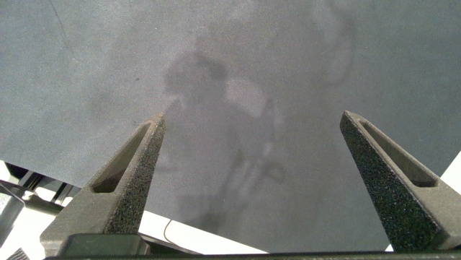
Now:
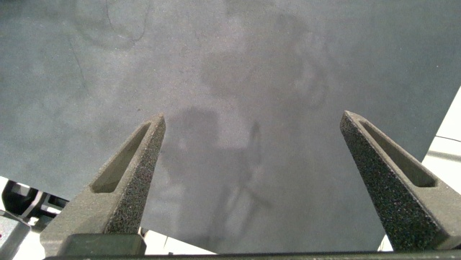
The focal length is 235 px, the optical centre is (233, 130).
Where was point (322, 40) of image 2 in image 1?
out of view
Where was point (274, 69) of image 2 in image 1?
[305, 33]
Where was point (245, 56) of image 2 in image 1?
[271, 14]
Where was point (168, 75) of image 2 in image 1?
[173, 36]
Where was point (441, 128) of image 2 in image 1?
out of view
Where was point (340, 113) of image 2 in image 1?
[378, 91]
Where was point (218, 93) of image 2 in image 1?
[234, 61]
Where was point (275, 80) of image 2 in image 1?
[305, 47]
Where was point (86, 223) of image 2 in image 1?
on the gripper
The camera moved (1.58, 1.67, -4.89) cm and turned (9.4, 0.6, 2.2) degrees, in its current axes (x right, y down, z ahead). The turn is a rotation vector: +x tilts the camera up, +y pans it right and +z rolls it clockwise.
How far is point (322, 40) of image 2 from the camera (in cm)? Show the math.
In image 1: out of view, so can't triangulate
Depth by eye ~ 31.3 cm
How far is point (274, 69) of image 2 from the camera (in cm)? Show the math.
In image 1: (305, 33)
Lens distortion: small
Without the rotation = (305, 33) rotated by (-9.4, -0.6, -2.2) degrees = (296, 73)
Shift in x = 296 - 274 = 22 px
Pixels from centre = 296 - 233 = 63 px
Depth = (focal length * move right - pixels from centre * move ahead) / shift = (235 * 1.58 - 63 * (-4.89)) / 22 = (371.3 - (-308.07)) / 22 = 679.37 / 22 = 30.9 cm
